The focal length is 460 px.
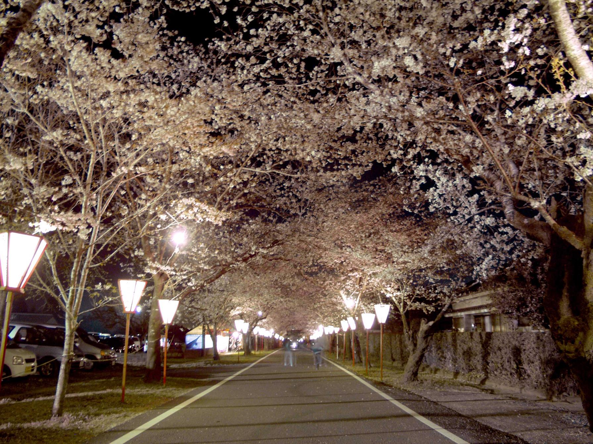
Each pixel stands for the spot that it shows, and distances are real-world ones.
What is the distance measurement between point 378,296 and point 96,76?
718 inches

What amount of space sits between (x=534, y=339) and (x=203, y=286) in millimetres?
12006

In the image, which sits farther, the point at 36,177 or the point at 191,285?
the point at 191,285

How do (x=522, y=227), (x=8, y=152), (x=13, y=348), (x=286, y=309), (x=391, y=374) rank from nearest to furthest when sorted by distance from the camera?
1. (x=522, y=227)
2. (x=8, y=152)
3. (x=13, y=348)
4. (x=391, y=374)
5. (x=286, y=309)

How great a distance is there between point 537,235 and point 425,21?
14.1ft

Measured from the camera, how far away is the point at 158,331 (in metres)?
17.2

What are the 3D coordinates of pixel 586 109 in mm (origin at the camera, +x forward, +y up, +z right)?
(7535, 1824, 4713)

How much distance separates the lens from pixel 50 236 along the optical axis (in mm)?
14008

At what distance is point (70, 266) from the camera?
20641 mm

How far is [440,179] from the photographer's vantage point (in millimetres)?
11766

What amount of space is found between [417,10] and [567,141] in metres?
3.72

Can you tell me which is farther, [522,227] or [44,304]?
[44,304]

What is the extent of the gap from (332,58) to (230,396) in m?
8.59

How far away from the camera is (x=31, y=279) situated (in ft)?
66.5

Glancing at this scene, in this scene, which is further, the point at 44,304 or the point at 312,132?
the point at 44,304

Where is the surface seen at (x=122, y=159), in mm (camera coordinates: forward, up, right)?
(10203, 1384, -3825)

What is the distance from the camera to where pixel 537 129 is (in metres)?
7.65

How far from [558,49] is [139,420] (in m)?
9.84

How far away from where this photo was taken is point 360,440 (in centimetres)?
652

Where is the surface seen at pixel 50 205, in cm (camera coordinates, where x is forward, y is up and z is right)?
(1266, 44, -672)

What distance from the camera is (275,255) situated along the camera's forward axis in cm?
2234

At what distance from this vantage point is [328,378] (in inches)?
723

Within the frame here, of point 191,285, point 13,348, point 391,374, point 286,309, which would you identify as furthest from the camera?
point 286,309
